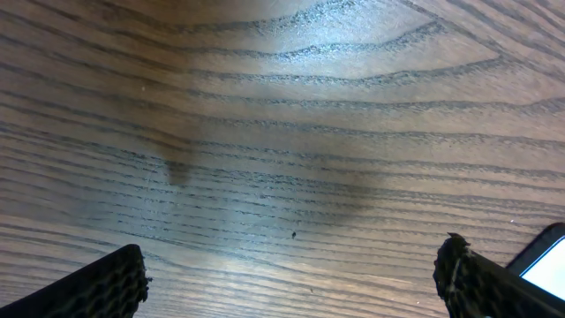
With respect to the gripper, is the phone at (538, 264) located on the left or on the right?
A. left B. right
B. right

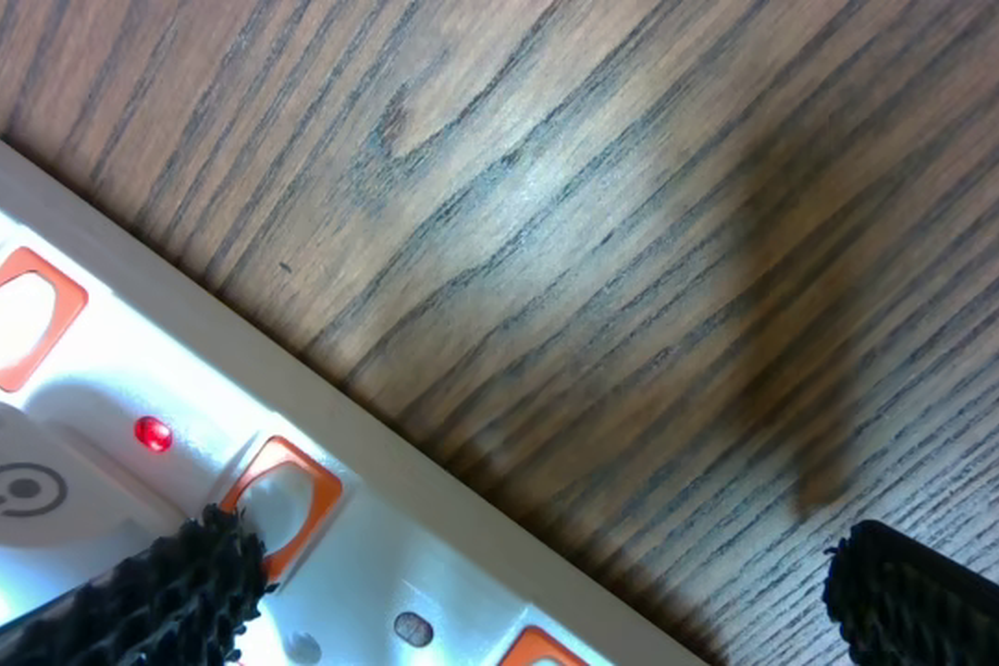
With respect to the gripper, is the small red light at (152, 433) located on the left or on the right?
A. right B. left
B. left

